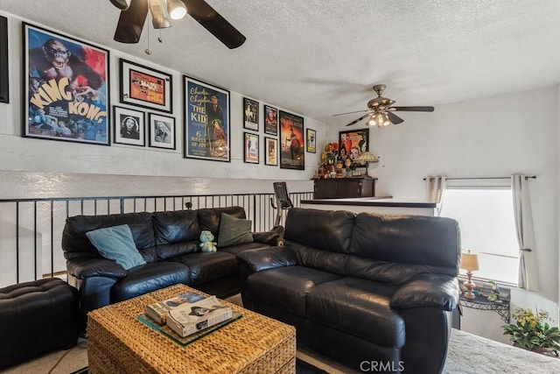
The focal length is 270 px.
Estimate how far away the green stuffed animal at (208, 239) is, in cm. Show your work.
Edge pixels: (208, 230), (208, 252)
Real span ≈ 27.0 cm
Span in the image = 252 - 230 = 22 px
Distance = focal length * real span / span in the image = 270 * 27.0 / 22 = 331.4 cm
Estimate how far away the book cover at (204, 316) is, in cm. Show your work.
Edge pixels: (168, 327), (225, 304)
Real span ≈ 32.7 cm
Span in the image = sqrt((225 - 168)^2 + (327 - 304)^2) = 61 px
Distance = focal length * real span / span in the image = 270 * 32.7 / 61 = 144.7 cm
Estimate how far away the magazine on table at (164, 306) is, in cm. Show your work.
Edge pixels: (146, 316), (205, 297)
Real span ≈ 35.9 cm
Span in the image = sqrt((205 - 146)^2 + (316 - 297)^2) = 62 px
Distance = focal length * real span / span in the image = 270 * 35.9 / 62 = 156.3 cm
